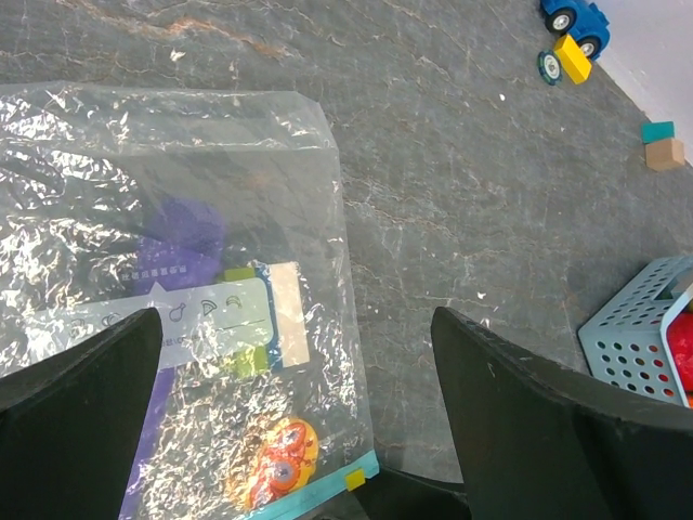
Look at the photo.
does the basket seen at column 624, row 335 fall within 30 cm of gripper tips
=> no
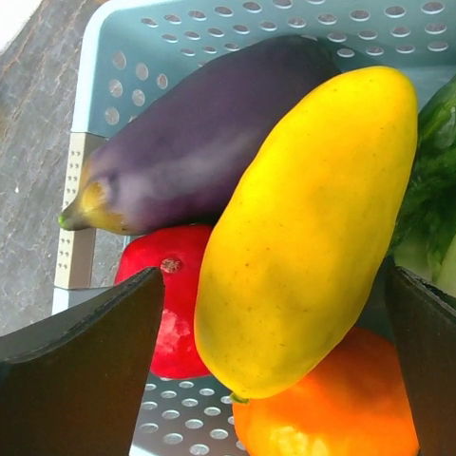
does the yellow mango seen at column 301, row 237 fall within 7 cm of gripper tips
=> yes
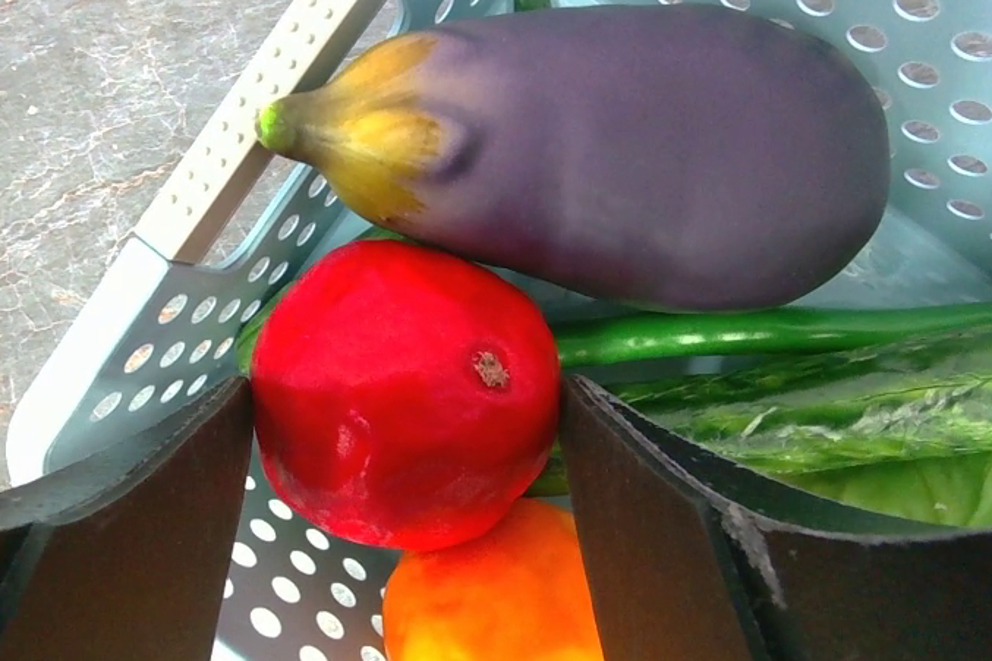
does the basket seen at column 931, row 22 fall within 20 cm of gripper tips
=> yes
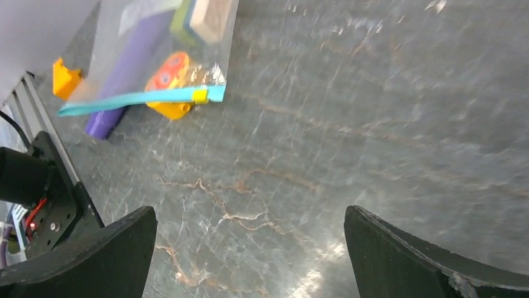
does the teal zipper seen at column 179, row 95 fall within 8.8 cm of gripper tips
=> no
